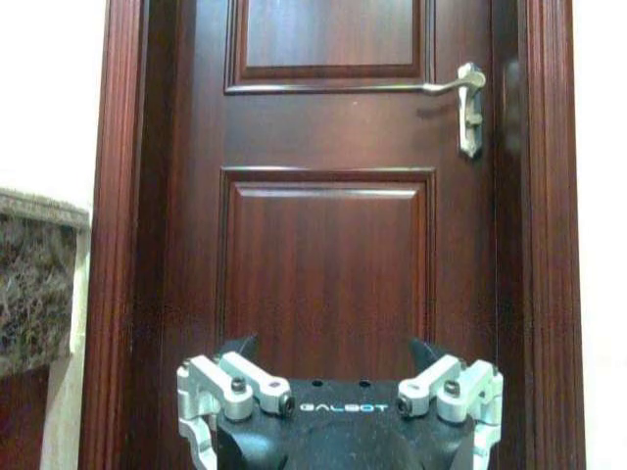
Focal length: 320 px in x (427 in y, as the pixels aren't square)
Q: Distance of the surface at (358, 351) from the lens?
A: about 0.620 m
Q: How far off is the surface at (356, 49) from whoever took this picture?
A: about 0.659 m
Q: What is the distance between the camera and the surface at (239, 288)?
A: about 0.643 m
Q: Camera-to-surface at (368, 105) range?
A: about 0.648 m
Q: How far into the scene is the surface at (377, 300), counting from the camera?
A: about 0.623 m
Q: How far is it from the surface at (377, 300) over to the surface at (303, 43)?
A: about 0.428 m
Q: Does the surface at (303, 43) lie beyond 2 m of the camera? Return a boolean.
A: false
